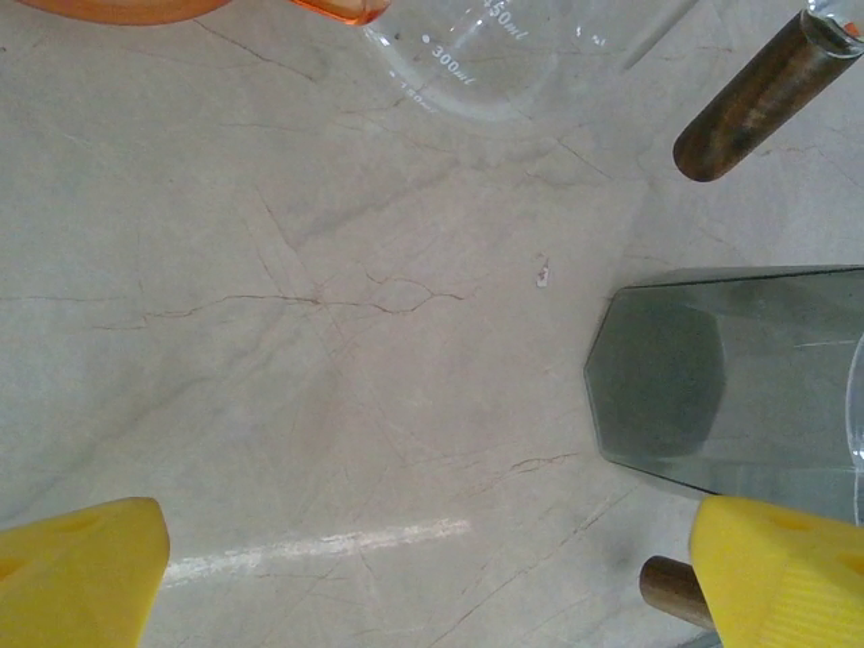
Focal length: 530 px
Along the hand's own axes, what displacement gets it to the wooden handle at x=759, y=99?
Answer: Right: 9.9cm / up: 6.5cm / forward: 10.1cm
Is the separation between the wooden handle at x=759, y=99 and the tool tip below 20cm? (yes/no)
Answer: Yes
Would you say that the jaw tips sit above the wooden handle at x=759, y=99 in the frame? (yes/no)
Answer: No
